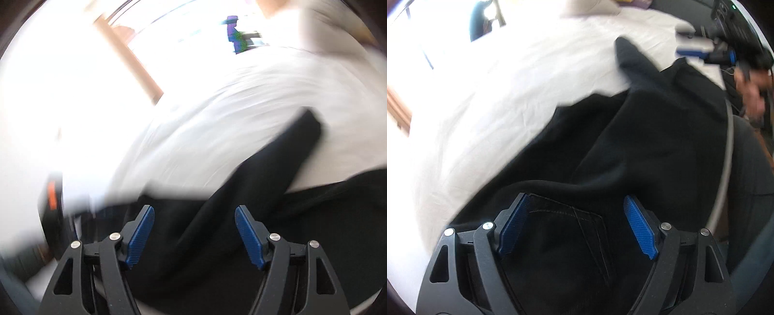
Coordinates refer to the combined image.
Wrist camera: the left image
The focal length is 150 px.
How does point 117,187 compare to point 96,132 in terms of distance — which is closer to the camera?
point 117,187

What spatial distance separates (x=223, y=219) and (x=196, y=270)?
0.08m

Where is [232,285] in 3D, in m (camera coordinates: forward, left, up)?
(0.130, -0.045, -0.138)

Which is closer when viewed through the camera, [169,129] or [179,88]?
[169,129]

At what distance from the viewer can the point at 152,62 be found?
219.3 centimetres

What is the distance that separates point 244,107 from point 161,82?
2.48 meters

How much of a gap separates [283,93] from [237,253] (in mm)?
409

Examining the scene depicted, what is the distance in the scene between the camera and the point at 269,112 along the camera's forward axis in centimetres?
30.7

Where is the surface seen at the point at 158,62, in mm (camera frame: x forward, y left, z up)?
(2221, 665, 1939)

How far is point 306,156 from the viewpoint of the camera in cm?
18.5

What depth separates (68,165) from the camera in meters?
0.81

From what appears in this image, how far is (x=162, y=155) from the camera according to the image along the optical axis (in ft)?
1.34

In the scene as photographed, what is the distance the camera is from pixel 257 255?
0.07m

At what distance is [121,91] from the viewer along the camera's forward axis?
5.082ft

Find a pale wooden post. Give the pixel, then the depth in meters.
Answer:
(128, 55), 1.593 meters

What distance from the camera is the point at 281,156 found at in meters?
0.19

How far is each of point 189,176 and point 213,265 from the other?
0.18 metres

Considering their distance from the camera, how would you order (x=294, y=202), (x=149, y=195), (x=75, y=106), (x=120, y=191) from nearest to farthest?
(x=294, y=202) < (x=149, y=195) < (x=120, y=191) < (x=75, y=106)
